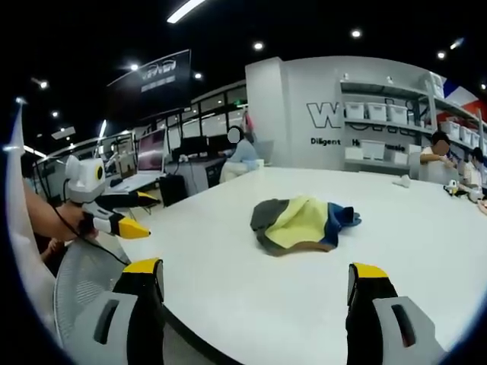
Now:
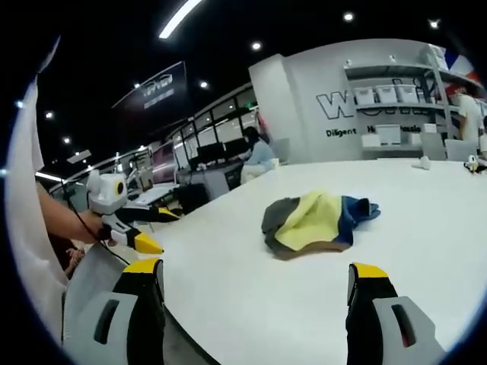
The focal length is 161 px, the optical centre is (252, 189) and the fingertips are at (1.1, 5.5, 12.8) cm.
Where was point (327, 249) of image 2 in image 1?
[315, 249]
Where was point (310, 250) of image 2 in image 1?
[299, 249]
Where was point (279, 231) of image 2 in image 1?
[269, 229]
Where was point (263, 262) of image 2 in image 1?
[254, 258]
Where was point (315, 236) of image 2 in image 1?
[303, 236]
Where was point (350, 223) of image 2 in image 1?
[336, 227]
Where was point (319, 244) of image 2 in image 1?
[308, 244]
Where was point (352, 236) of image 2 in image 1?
[337, 239]
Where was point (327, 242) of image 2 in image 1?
[315, 242]
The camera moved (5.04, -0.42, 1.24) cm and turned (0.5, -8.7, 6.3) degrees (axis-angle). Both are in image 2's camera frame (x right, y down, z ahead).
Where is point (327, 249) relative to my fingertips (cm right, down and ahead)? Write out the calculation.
Match in image 1: (315, 249)
Lens distortion: too large to triangulate
Depth by eye ≈ 29.4 cm
Right of the camera ≈ 15.8 cm
Down from the camera ≈ 12.5 cm
From the fingertips = (right, down, depth) - fingertips = (15.8, 12.5, 29.4) - (1.1, 5.5, 12.8) = (14.7, 7.0, 16.6) cm
Between the fingers? no
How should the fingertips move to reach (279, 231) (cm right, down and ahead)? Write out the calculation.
Match in image 1: (269, 229)
Lens distortion: small
Corrected for the turn = (269, 229) rotated by (-0.5, 8.7, -6.3) degrees = (299, 228)
Disparity in x = 299 - 279 = 20 px
Pixels from centre = 299 - 252 = 47 px
Depth = (focal length × move right - pixels from centre × move ahead) / disparity = (161 × 5.04 - 47 × 1.24) / 20 = (811.44 - 58.28) / 20 = 753.16 / 20 = 37.7 cm
Right of the camera ≈ 6.6 cm
Down from the camera ≈ 10.1 cm
From the fingertips = (right, down, depth) - fingertips = (6.6, 10.1, 37.7) - (1.1, 5.5, 12.8) = (5.5, 4.6, 24.9) cm
Between the fingers? no
